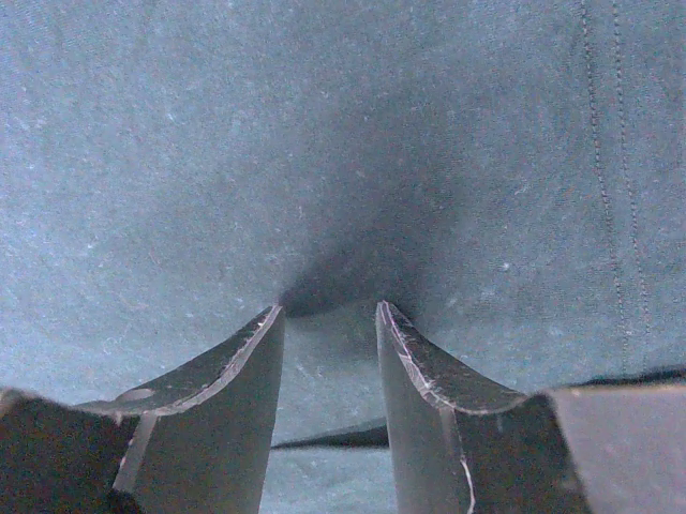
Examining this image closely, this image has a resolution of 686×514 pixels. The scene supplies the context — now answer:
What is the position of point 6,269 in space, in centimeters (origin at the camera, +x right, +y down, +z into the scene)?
(-12.7, 0.3, 15.7)

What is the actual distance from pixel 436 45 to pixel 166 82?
0.242 ft

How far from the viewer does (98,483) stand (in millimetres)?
44

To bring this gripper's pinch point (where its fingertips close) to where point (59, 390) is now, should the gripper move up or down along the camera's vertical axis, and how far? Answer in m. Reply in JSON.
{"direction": "down", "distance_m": 0.038}

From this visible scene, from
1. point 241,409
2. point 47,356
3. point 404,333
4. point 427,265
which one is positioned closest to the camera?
point 241,409

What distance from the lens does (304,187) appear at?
0.427 ft

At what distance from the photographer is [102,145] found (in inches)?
5.10

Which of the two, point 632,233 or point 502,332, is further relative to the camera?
point 502,332

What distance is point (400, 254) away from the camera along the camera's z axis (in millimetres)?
138

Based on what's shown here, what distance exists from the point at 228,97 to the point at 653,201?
12.5 centimetres

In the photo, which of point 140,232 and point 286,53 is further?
point 140,232

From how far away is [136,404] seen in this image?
0.067m

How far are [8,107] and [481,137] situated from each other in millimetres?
139

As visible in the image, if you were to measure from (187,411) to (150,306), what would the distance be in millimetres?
112

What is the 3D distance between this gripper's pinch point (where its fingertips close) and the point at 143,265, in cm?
7.0

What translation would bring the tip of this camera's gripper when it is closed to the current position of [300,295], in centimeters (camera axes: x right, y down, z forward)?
(-1.1, -0.7, 0.1)

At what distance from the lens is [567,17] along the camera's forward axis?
99 mm

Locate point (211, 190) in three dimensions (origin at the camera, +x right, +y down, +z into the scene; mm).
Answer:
(-42, -22, 134)

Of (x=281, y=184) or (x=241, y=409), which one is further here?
(x=281, y=184)

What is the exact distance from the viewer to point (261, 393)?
0.349 feet

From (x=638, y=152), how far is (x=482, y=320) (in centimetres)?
6.8

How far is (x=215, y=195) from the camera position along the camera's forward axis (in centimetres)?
13.5

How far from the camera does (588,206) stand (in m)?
0.125

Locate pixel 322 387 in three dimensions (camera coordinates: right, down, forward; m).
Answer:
(-0.009, 0.052, 0.172)

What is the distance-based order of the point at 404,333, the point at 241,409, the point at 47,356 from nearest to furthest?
the point at 241,409 → the point at 404,333 → the point at 47,356

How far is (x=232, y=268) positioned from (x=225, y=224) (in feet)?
0.056

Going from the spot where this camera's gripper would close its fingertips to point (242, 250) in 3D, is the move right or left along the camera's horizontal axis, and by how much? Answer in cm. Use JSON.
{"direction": "left", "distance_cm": 3.0}
